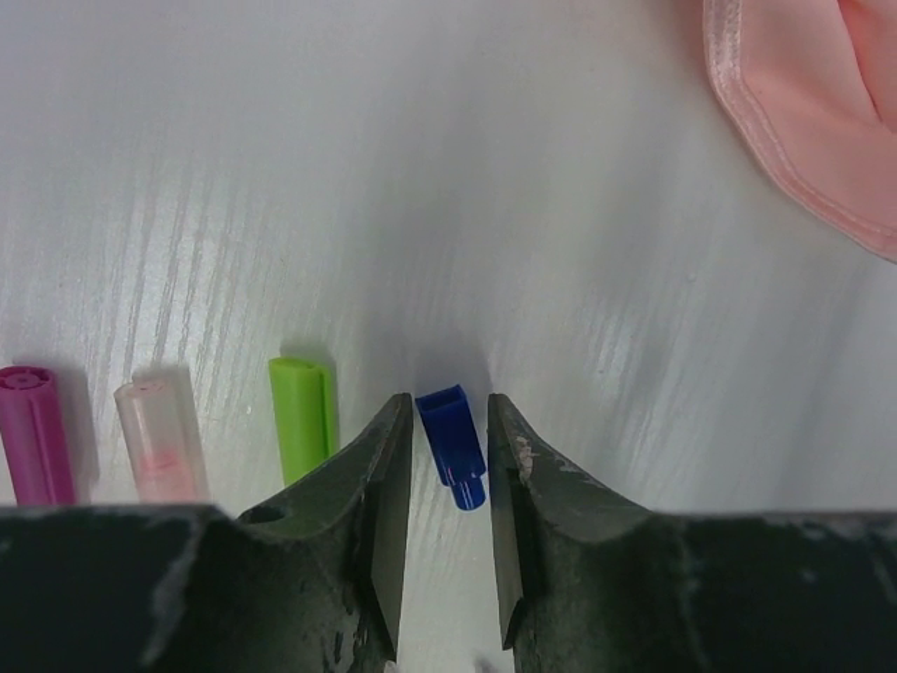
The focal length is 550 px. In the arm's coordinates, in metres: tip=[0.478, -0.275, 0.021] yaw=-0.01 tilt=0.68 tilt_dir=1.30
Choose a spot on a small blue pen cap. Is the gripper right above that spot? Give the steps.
Small blue pen cap: at (452, 436)
Where the gripper would land: (448, 406)
Error right in the image ~ 0.000 m
Error up in the image ~ -0.007 m
Image right, in the arm's axes = (cos(yaw), sin(yaw)) = (cos(-0.01), sin(-0.01)) = (1.000, -0.010)
Image up, in the arm's axes = (-sin(yaw), cos(yaw)) = (0.010, 1.000)
Move = error right * image right + error up * image up = 0.000 * (1.000, -0.010) + (-0.007) * (0.010, 1.000) = (0.000, -0.007) m
Target = tip + move = (0.478, -0.275) + (0.000, -0.007) = (0.478, -0.282) m
Distance to move = sqrt(0.000**2 + (-0.007)**2) = 0.007 m
Lined up (within 0.02 m)? 0.007 < 0.02, so yes
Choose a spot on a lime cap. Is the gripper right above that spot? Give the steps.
Lime cap: at (302, 417)
Where the gripper would land: (448, 406)
Error right in the image ~ -0.039 m
Error up in the image ~ 0.002 m
Image right, in the arm's axes = (cos(yaw), sin(yaw)) = (cos(-0.01), sin(-0.01)) = (1.000, -0.010)
Image up, in the arm's axes = (-sin(yaw), cos(yaw)) = (0.010, 1.000)
Move = error right * image right + error up * image up = -0.039 * (1.000, -0.010) + 0.002 * (0.010, 1.000) = (-0.039, 0.002) m
Target = tip + move = (0.478, -0.275) + (-0.039, 0.002) = (0.439, -0.273) m
Distance to move = sqrt((-0.039)**2 + 0.002**2) = 0.039 m
Lined up (within 0.02 m)? 0.039 >= 0.02, so no
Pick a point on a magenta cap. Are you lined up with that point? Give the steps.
Magenta cap: at (34, 433)
Where the gripper would land: (448, 406)
Error right in the image ~ -0.099 m
Error up in the image ~ 0.003 m
Image right, in the arm's axes = (cos(yaw), sin(yaw)) = (cos(-0.01), sin(-0.01)) = (1.000, -0.010)
Image up, in the arm's axes = (-sin(yaw), cos(yaw)) = (0.010, 1.000)
Move = error right * image right + error up * image up = -0.099 * (1.000, -0.010) + 0.003 * (0.010, 1.000) = (-0.099, 0.004) m
Target = tip + move = (0.478, -0.275) + (-0.099, 0.004) = (0.379, -0.271) m
Distance to move = sqrt((-0.099)**2 + 0.004**2) = 0.099 m
Lined up (within 0.02 m)? 0.099 >= 0.02, so no
